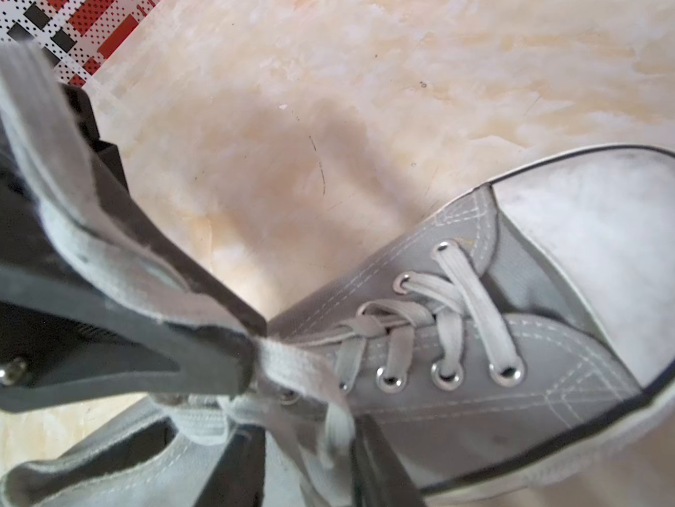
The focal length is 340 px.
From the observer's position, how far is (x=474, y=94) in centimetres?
19.5

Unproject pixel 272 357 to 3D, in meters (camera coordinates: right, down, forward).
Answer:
(-0.015, 0.022, 0.078)

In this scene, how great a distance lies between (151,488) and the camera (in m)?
0.108

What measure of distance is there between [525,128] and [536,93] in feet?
0.065

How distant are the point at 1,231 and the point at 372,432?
0.093 metres

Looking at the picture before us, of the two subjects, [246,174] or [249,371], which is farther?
[246,174]

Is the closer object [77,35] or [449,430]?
[449,430]

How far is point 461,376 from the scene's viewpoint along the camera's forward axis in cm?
10.9

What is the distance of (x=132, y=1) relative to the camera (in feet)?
1.456

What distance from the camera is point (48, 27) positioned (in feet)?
1.321

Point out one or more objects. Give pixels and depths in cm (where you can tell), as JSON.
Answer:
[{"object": "pale grey lace", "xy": [45, 159]}, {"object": "shoe", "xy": [498, 404], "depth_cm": 10.5}]

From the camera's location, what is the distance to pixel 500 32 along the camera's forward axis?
20.5 centimetres

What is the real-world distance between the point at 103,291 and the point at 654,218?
0.476ft

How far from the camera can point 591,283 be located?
0.356ft

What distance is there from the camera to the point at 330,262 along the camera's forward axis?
18.7cm

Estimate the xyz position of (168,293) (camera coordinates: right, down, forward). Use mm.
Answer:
(-35, 8, 67)

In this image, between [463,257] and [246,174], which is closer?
[463,257]

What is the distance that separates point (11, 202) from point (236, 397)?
65mm
